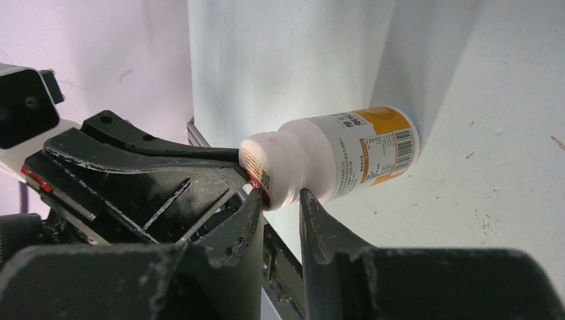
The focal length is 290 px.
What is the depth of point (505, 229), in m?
0.149
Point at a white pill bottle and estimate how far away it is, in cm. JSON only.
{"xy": [334, 153], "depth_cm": 14.3}
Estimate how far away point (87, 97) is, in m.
0.537
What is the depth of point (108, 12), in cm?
48.7
